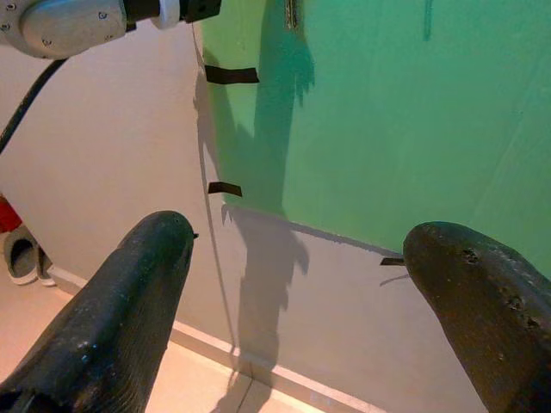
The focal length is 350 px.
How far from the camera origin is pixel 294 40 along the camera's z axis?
1.003ft

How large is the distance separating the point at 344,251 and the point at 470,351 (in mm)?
373

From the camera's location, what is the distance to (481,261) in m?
0.071

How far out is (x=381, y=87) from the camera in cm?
30.1

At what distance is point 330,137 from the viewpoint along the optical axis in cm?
35.0

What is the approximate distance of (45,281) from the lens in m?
1.039

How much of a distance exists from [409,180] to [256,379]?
66.6 centimetres

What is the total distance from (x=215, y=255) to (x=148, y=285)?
52.0 cm

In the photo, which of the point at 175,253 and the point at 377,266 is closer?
the point at 175,253

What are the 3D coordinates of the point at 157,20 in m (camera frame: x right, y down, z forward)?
(-0.084, -0.132, 0.247)

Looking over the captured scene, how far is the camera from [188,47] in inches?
14.03

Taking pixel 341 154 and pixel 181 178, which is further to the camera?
pixel 181 178

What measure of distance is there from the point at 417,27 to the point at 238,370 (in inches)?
31.51

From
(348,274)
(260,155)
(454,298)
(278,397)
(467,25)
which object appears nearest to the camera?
(454,298)

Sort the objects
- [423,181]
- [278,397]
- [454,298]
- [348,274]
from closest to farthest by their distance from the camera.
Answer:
[454,298] < [423,181] < [348,274] < [278,397]

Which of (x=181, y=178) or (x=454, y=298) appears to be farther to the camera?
(x=181, y=178)

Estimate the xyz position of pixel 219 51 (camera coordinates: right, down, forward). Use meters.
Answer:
(-0.054, -0.152, 0.342)

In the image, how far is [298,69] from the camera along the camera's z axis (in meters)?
0.321

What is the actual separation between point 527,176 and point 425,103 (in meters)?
0.108

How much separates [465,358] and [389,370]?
57.6 cm

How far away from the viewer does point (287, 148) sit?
38.1 cm

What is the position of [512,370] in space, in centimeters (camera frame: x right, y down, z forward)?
(4.4, 3.1, 6.4)

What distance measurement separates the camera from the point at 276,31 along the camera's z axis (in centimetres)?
30.7
